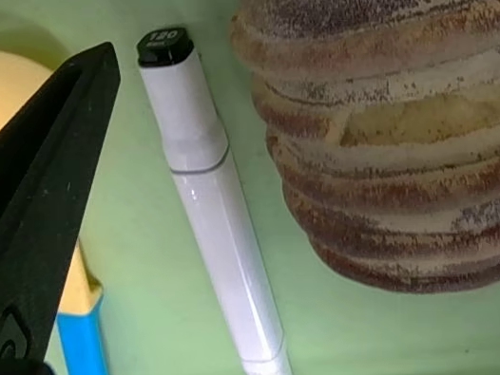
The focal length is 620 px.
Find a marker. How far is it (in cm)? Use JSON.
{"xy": [218, 204], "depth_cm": 18.3}
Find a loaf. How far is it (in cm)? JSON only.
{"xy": [389, 33], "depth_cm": 10.2}
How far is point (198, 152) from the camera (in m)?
0.171
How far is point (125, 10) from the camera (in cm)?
16.7
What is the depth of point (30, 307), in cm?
8.7
